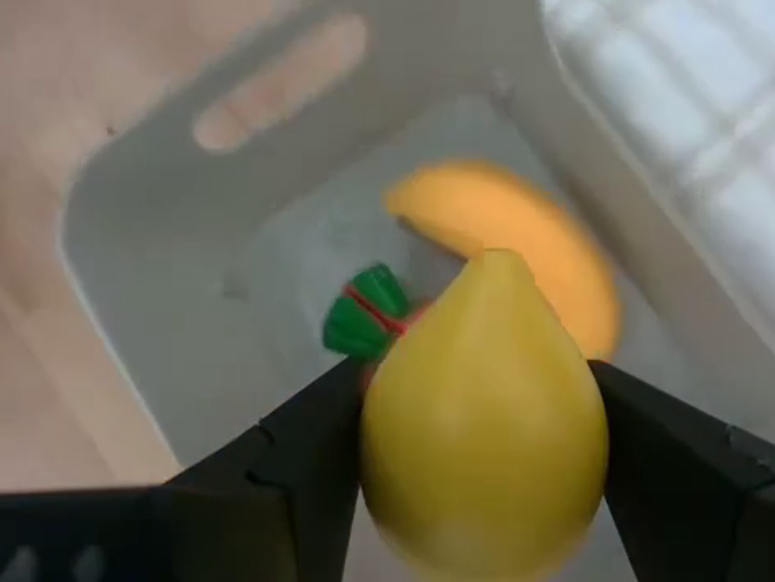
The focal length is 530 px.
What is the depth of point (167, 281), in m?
0.155
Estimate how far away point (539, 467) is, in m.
0.079
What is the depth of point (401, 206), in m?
0.174
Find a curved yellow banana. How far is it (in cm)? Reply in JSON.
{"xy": [466, 201], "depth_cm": 16.1}
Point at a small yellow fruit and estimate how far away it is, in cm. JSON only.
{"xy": [483, 407], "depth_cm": 8.0}
